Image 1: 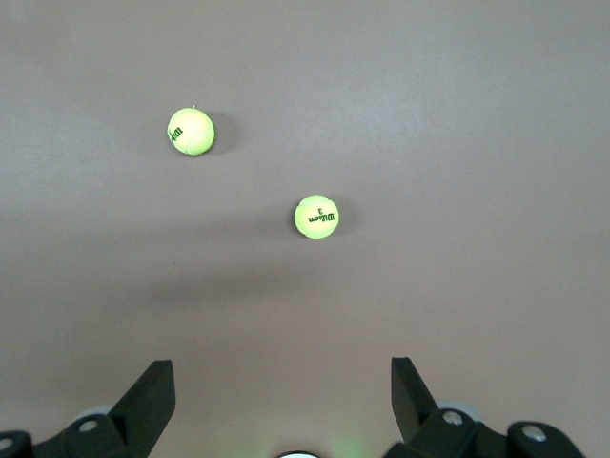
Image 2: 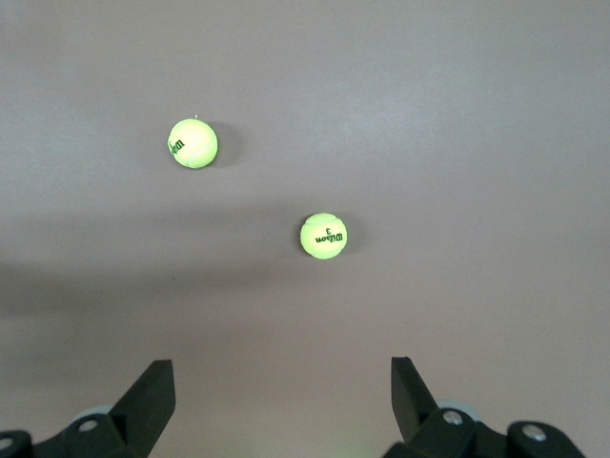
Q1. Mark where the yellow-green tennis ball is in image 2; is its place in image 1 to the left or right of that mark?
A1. right

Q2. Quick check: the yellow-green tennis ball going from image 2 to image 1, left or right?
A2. right

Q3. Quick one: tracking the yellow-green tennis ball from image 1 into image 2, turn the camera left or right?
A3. left

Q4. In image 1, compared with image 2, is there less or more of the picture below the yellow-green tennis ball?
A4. less

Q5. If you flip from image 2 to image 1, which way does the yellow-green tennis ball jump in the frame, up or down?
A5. down

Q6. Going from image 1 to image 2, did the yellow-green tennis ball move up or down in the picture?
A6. up

